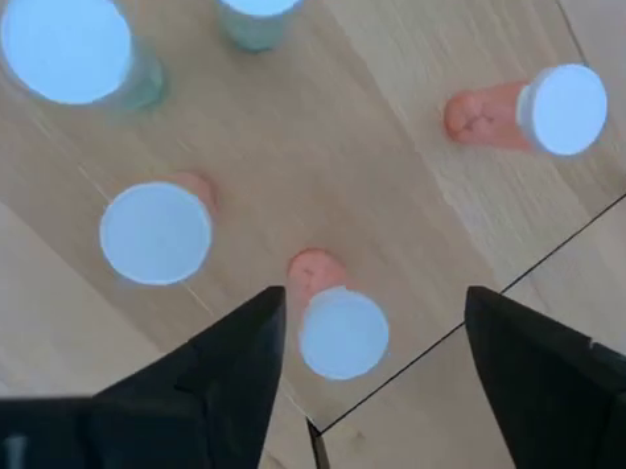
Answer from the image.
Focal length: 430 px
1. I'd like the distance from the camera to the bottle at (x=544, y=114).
124 millimetres
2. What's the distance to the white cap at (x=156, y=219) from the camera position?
104 millimetres
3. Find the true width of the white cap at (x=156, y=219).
25 millimetres
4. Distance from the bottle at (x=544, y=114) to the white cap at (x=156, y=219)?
111 millimetres
